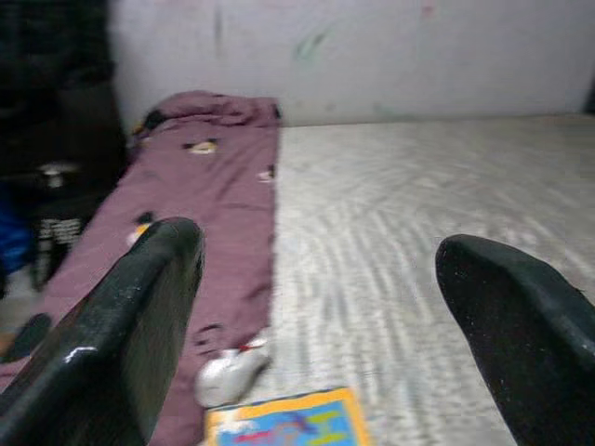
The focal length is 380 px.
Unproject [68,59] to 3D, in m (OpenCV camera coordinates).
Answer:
(-0.582, -0.408, 0.946)

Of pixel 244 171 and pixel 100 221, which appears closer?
pixel 100 221

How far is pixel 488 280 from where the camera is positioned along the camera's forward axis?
0.261 feet

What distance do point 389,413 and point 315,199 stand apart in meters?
0.565

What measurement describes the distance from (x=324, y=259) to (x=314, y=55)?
916 mm

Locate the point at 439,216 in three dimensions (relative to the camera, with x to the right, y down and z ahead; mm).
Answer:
(318, -14, 860)

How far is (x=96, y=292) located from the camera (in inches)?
2.55

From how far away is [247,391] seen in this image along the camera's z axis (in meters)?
0.496

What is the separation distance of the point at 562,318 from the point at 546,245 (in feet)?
2.723

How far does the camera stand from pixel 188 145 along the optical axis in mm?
1204

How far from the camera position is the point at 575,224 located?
2.697 ft

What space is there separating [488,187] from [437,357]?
60.7 centimetres

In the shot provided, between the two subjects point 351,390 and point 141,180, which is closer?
point 351,390

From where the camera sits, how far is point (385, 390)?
1.615 feet

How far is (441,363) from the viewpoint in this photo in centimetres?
52.3

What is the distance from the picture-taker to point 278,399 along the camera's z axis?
0.483 metres

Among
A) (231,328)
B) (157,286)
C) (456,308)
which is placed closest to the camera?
(157,286)

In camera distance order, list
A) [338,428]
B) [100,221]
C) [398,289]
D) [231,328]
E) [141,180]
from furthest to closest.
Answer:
[141,180]
[100,221]
[398,289]
[231,328]
[338,428]

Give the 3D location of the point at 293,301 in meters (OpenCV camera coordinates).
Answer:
(-0.011, 0.134, 0.637)

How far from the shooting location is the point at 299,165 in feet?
3.690

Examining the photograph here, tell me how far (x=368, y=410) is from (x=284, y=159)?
0.833 m

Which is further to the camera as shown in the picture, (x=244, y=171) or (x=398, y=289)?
(x=244, y=171)

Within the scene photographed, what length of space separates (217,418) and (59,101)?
3.127 feet
